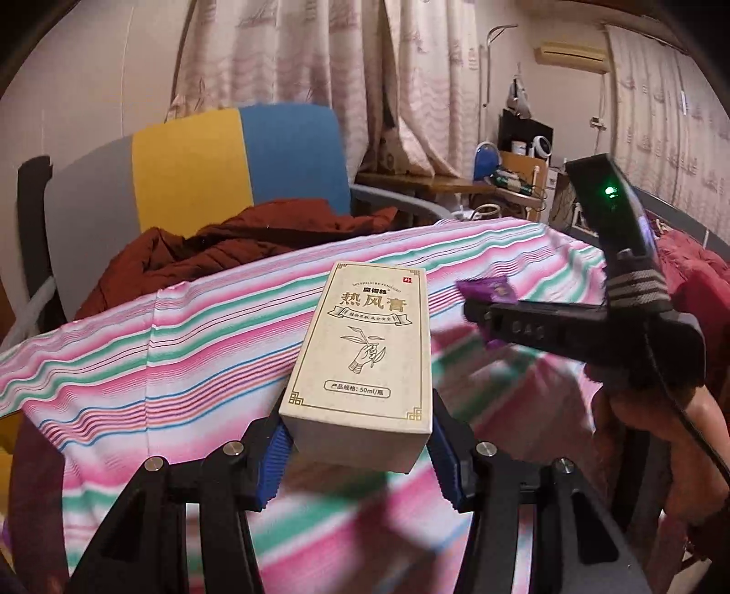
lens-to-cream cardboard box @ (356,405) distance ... 0.09 m.
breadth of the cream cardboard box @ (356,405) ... 0.05 m.
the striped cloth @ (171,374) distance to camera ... 0.19 m.
